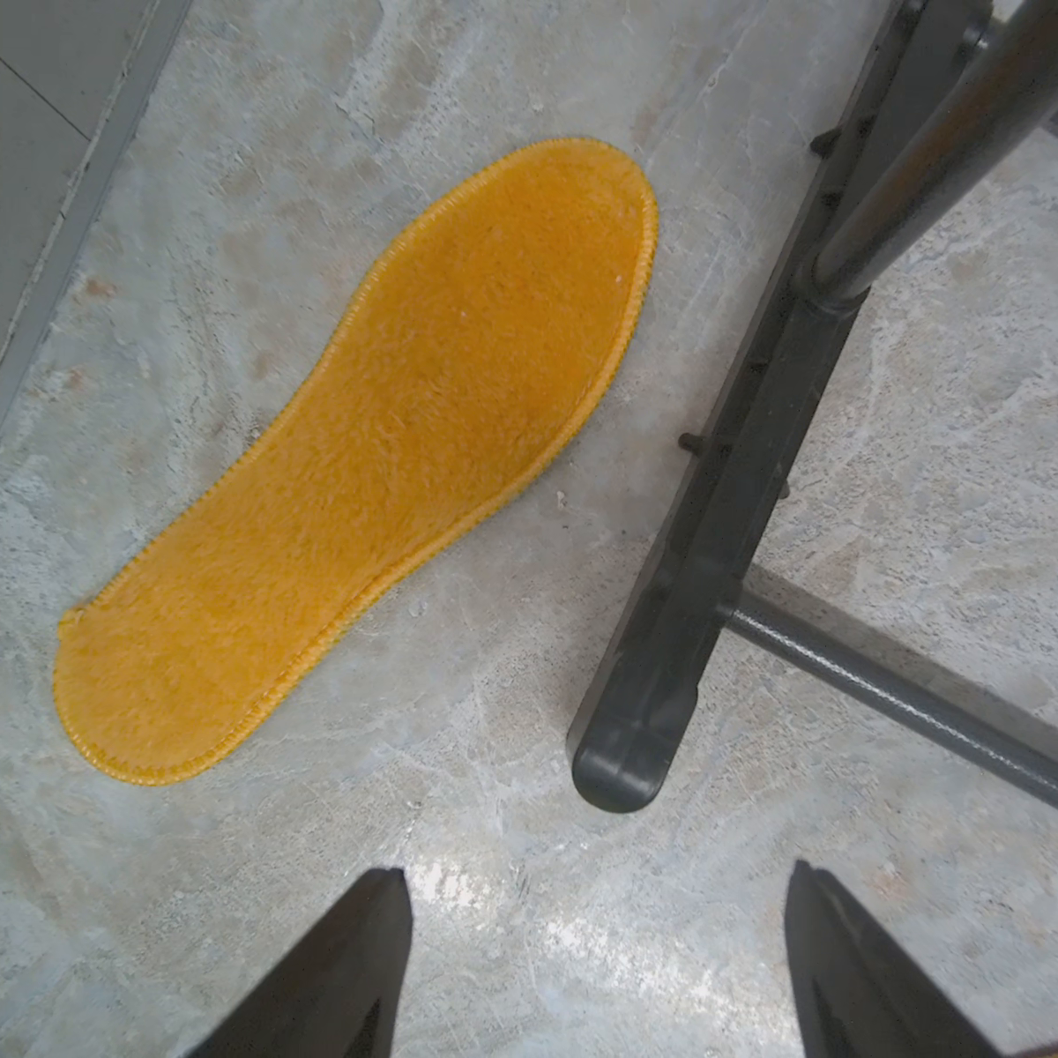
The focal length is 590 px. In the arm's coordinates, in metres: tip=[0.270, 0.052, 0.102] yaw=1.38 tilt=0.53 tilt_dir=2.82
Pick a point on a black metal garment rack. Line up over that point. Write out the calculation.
Black metal garment rack: at (691, 548)
Going straight down, the gripper lands at: (581, 761)
Error right in the image ≈ 0.033 m
Error up in the image ≈ 0.056 m
Image right, in the arm's axes = (cos(yaw), sin(yaw)) = (cos(1.38), sin(1.38)) = (0.190, 0.982)
Image up, in the arm's axes = (-sin(yaw), cos(yaw)) = (-0.982, 0.190)
Move = error right · image right + error up · image up = 0.033 · (0.190, 0.982) + 0.056 · (-0.982, 0.190) = (-0.049, 0.043) m
Target = tip + move = (0.270, 0.052) + (-0.049, 0.043) = (0.221, 0.095) m
Length of the move = √((-0.049)² + 0.043²) = 0.065 m
Lined up before moving (within 0.02 m)? 0.065 ≥ 0.02, so no
